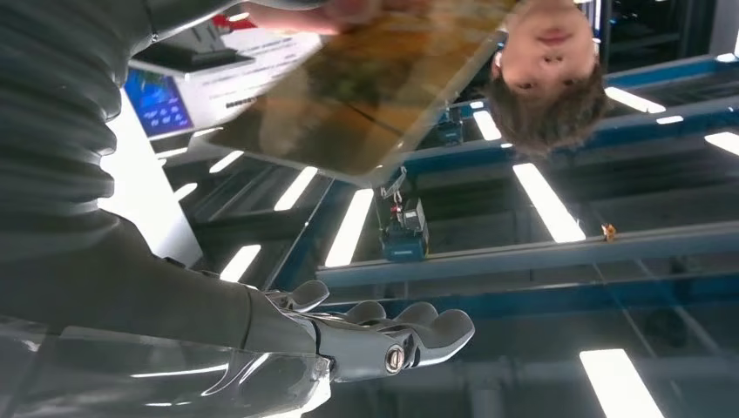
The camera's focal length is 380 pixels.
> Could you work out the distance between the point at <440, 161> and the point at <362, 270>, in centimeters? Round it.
225 centimeters
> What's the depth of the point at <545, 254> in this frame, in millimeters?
2333 millimeters
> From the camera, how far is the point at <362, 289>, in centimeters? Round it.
278 centimeters
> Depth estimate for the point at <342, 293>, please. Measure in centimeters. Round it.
283 centimeters
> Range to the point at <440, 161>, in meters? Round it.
4.49 meters
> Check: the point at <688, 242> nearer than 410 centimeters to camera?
yes
